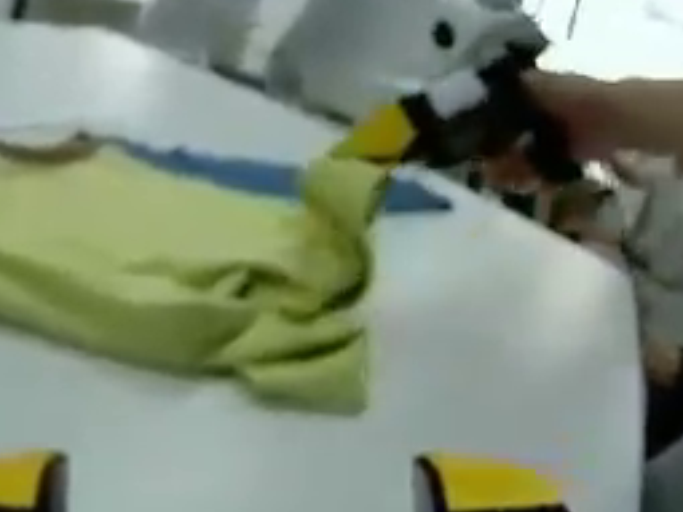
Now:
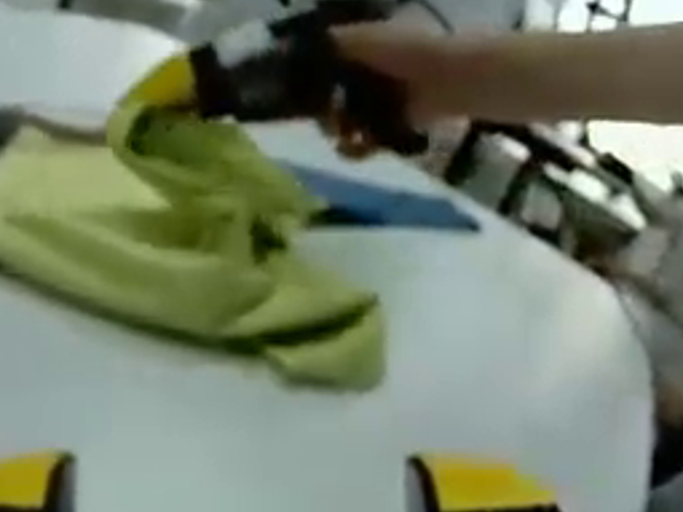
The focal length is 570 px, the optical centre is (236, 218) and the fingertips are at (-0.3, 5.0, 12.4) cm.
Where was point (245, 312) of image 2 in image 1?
[228, 339]
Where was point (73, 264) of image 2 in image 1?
[46, 299]
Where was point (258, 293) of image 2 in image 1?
[240, 319]
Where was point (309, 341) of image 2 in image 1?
[294, 362]
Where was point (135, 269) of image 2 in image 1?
[110, 299]
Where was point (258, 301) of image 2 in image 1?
[241, 327]
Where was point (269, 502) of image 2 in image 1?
out of view
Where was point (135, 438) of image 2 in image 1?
[125, 473]
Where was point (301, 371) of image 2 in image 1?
[288, 391]
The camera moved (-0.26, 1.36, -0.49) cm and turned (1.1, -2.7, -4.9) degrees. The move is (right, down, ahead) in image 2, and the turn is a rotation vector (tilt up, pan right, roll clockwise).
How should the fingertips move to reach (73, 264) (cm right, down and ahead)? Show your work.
Same point in image 1: (46, 299)
Lens distortion: small
Corrected for the turn = (46, 299) rotated by (-1.1, 2.7, 4.9) degrees = (68, 294)
Disparity in y = 294 − 264 = 30 px
Pixels from centre = 294 − 218 = 76 px
Depth = (focal length × move down − pixels from centre × move ahead) ÷ disparity = (570 × 1.36 − 76 × (-0.49)) ÷ 30 = (775.2 − (-37.24)) ÷ 30 = 812.44 ÷ 30 = 27.1 cm
Right of the camera ≈ -8.0 cm
Down from the camera ≈ 2.2 cm
From the fingertips = (right, down, depth) − fingertips = (-8.0, 2.2, 27.1) − (-0.3, 5.0, 12.4) = (-7.7, -2.8, 14.7) cm
Between the fingers? no
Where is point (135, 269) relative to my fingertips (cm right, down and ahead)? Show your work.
Same point in image 1: (110, 299)
Lens distortion: small
Corrected for the turn = (110, 299) rotated by (-1.1, 2.7, 4.9) degrees = (131, 300)
Disparity in y = 300 − 269 = 31 px
Pixels from centre = 300 − 218 = 82 px
Depth = (focal length × move down − pixels from centre × move ahead) ÷ disparity = (570 × 1.36 − 82 × (-0.49)) ÷ 31 = (775.2 − (-40.18)) ÷ 31 = 815.38 ÷ 31 = 26.3 cm
Right of the camera = (x − centre x) × depth ÷ focal length = (135 − 236) × 26.3 ÷ 570 = -4.7 cm
Down from the camera = (y − centre y) × depth ÷ focal length = (269 − 218) × 26.3 ÷ 570 = 2.4 cm
From the fingertips = (right, down, depth) − fingertips = (-4.7, 2.4, 26.3) − (-0.3, 5.0, 12.4) = (-4.4, -2.6, 13.9) cm
Between the fingers? no
